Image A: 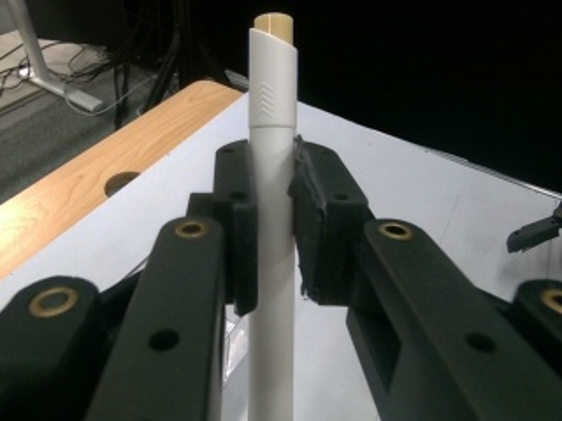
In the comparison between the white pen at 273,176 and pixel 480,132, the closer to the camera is the white pen at 273,176.
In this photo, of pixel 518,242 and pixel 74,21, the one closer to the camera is pixel 518,242.
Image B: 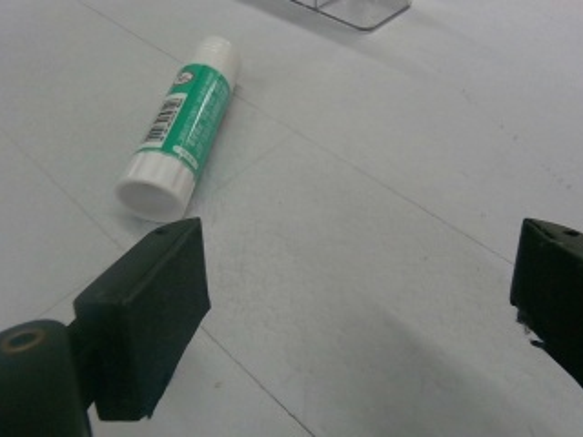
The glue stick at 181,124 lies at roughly 0.16 m from the camera.
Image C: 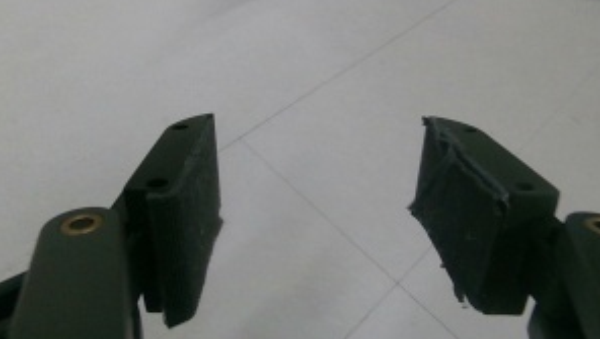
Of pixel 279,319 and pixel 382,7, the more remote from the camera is pixel 382,7.
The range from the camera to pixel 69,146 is 0.18 m.
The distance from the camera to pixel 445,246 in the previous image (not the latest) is 0.15 m.
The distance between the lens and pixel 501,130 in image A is 0.92 m.
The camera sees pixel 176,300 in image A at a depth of 0.06 m.
